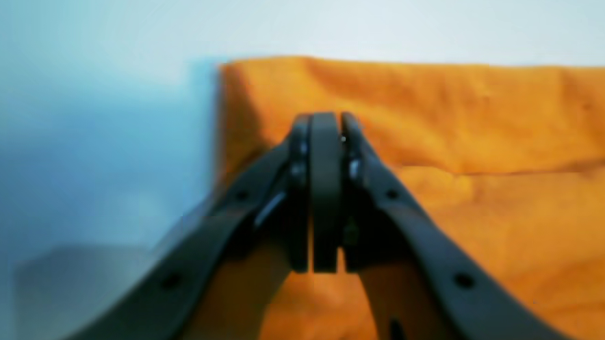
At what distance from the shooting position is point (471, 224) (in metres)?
0.15

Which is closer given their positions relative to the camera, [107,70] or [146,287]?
[146,287]

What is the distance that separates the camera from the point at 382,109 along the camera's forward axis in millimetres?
150

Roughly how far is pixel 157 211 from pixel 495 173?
0.14 meters

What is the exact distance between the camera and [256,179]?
0.09 metres

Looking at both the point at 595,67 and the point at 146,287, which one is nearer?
the point at 146,287

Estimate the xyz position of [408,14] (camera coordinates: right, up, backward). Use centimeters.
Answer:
(4.5, 6.7, -15.5)

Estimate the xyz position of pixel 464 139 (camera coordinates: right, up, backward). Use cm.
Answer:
(6.9, 1.3, -15.5)

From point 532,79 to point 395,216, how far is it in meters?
0.12

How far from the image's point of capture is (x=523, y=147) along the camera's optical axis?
159 mm

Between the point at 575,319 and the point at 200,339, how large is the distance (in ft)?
0.59

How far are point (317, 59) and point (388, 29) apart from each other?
3.4cm

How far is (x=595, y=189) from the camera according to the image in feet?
0.54

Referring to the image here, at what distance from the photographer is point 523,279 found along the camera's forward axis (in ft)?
0.52

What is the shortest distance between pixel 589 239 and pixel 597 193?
0.02 m

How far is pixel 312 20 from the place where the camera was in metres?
0.15

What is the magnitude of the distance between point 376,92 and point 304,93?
0.03 metres

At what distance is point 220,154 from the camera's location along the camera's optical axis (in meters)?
0.15

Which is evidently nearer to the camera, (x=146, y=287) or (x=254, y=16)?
(x=146, y=287)

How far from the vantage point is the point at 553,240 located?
0.16m

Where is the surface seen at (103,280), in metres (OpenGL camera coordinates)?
(-0.081, -0.045, -0.156)
